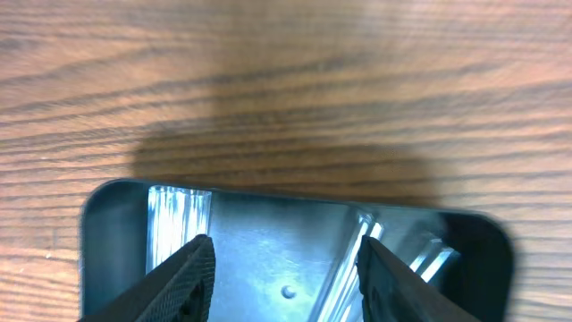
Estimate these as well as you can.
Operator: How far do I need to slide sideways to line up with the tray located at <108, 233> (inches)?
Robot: Left by 3.5 inches.
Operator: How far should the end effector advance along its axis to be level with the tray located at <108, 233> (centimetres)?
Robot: About 2.8 centimetres.
